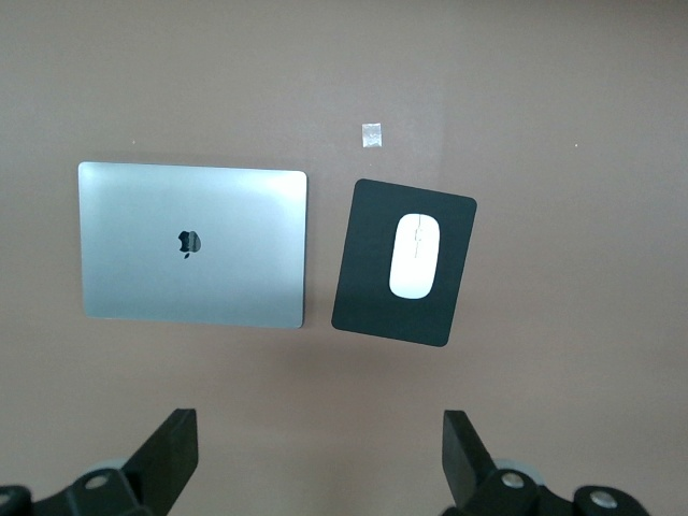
> If a scanner bar swept this photo starting at its right side, which would it pass over later, the silver laptop at (187, 244) or the white mouse at (416, 241)?
The silver laptop
> Which way should the silver laptop at (187, 244) slide to reach the farther side edge of the photo, right or left?
Right
> Suppose the robot's fingers can barely span the white mouse at (416, 241). Would they span the silver laptop at (187, 244)?
No
